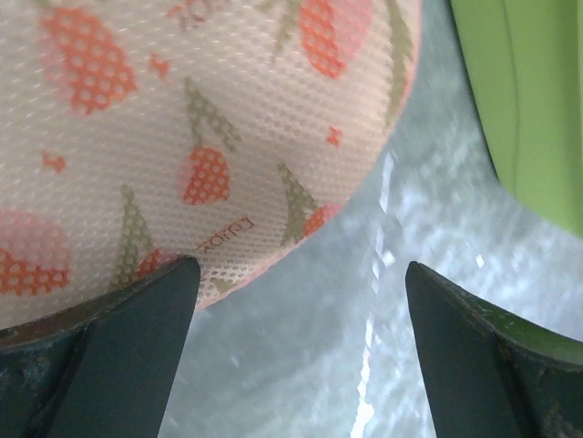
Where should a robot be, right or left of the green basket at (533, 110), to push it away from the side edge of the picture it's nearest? right
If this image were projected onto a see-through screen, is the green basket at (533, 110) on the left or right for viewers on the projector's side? right
